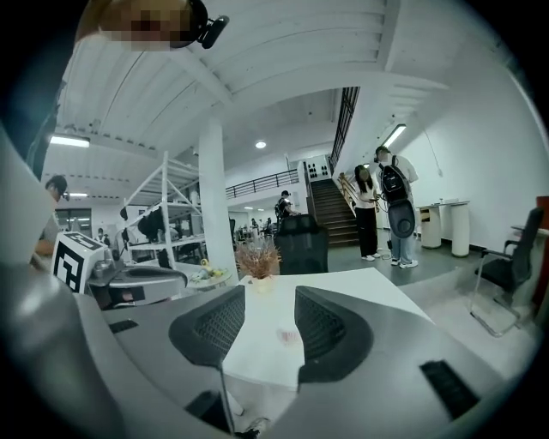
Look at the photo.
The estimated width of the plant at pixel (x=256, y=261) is 20cm.
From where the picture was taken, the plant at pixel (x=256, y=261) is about 54cm away.
